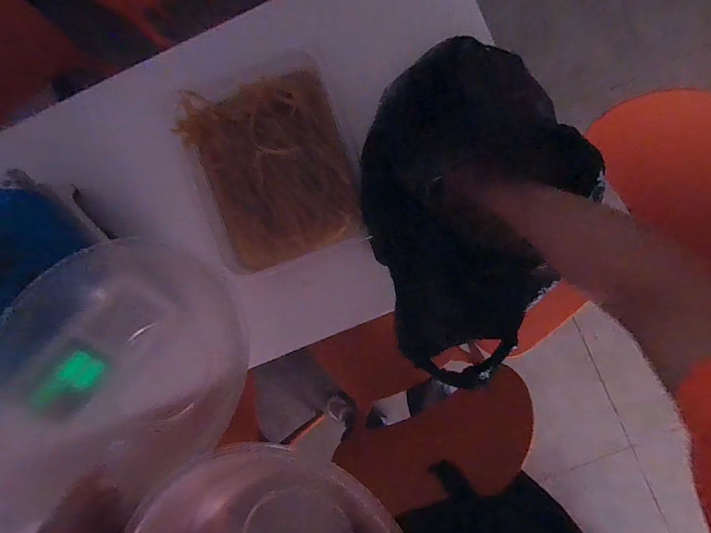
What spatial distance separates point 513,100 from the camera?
453 millimetres

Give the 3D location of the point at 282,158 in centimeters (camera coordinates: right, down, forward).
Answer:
(-11.9, -17.7, 59.9)

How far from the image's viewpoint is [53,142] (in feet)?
2.234

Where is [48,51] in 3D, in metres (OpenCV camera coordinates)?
(-1.000, -0.700, 1.189)

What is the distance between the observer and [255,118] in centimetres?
60.2

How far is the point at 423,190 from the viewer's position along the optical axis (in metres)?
0.471

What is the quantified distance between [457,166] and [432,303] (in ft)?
0.591

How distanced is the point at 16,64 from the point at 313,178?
125.9cm

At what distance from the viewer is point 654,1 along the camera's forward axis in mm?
1318

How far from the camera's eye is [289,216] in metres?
0.596

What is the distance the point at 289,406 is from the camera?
137.7 centimetres

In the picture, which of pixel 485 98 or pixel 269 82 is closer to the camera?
pixel 485 98

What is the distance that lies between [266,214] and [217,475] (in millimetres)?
372

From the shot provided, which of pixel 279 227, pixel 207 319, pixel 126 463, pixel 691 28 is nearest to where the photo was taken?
pixel 126 463

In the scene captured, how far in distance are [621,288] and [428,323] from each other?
0.201 m

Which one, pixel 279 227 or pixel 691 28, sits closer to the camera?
pixel 279 227

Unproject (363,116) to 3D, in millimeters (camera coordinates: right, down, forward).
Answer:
(12, -244, 592)

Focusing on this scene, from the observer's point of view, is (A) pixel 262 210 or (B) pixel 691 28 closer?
(A) pixel 262 210

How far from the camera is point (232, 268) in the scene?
56.4 centimetres

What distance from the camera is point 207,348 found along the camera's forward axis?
1.691 ft

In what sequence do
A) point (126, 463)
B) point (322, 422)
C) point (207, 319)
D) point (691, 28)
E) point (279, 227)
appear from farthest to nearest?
point (691, 28) > point (322, 422) > point (279, 227) > point (207, 319) > point (126, 463)

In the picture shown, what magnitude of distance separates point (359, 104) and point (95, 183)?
0.516 meters

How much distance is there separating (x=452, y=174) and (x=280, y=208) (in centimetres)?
28.0
